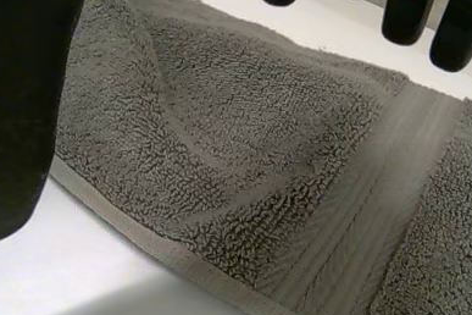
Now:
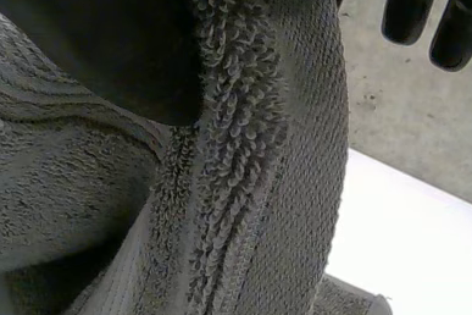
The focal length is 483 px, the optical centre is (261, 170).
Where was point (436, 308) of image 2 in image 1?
out of view
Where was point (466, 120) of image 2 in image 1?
out of view
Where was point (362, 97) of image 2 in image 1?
out of view
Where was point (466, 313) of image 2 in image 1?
out of view
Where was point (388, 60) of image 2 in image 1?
out of view
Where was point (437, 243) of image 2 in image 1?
out of view
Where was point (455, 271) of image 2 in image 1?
out of view
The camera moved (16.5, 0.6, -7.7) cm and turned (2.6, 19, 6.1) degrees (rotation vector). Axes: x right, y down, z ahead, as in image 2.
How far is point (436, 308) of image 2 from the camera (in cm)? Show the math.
Match in image 1: out of view, so can't triangulate
Estimated depth ≈ 44.2 cm
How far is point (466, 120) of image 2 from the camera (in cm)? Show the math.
Match in image 1: out of view, so can't triangulate
Estimated depth ≈ 61.5 cm
